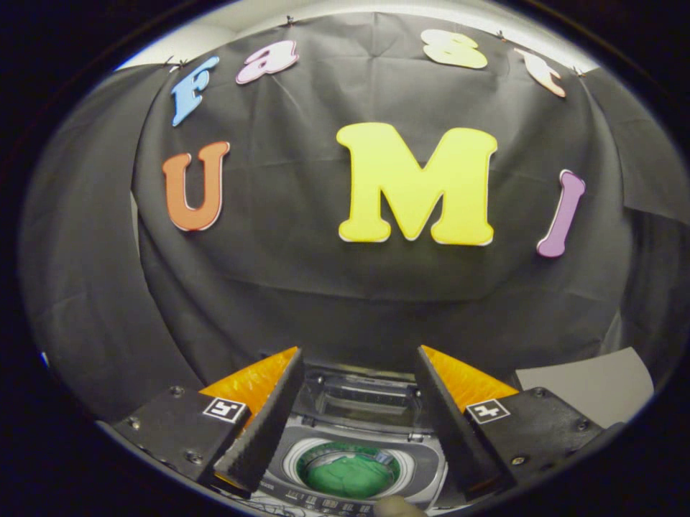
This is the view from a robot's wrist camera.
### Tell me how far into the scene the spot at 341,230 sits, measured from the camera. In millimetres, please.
Roughly 514 mm

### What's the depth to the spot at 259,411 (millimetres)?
Roughly 71 mm

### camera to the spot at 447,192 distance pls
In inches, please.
Roughly 17.2 in

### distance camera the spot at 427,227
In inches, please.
Roughly 18.7 in

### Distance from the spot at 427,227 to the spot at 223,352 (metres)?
Roughly 0.887 m

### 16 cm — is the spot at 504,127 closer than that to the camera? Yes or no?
No

